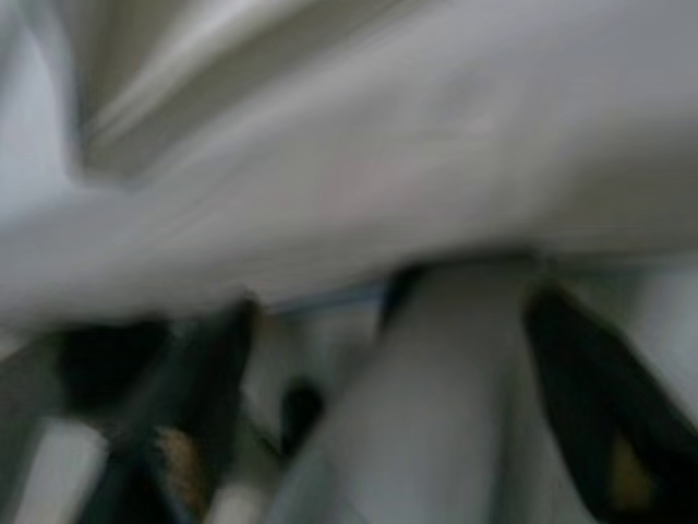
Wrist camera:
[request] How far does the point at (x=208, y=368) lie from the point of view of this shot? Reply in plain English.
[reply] Somewhere near 76 mm.
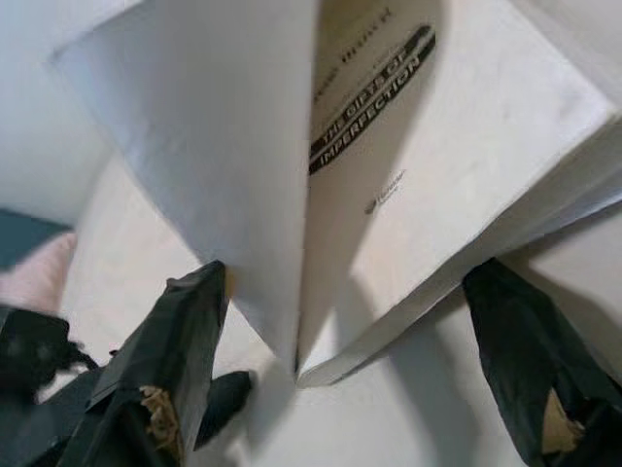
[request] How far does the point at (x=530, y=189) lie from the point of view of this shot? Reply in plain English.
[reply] Somewhere near 72 mm.
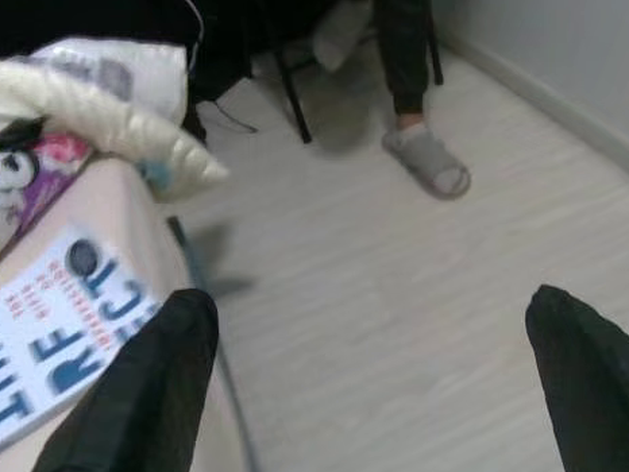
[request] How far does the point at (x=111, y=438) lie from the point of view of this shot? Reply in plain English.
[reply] Somewhere near 65 mm.
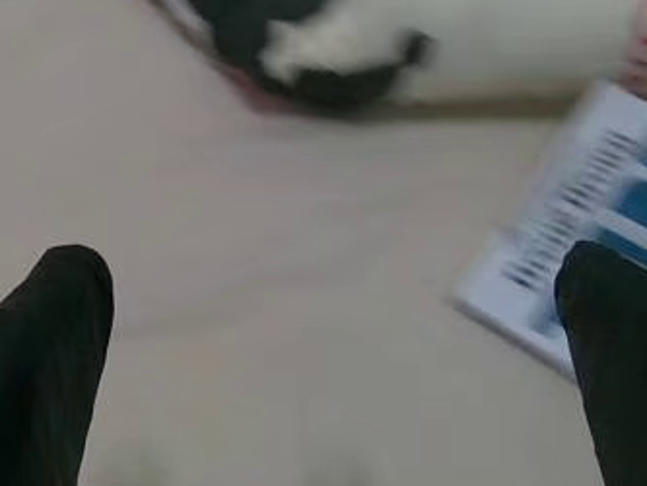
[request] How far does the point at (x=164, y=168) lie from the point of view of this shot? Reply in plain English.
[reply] Somewhere near 403 mm.
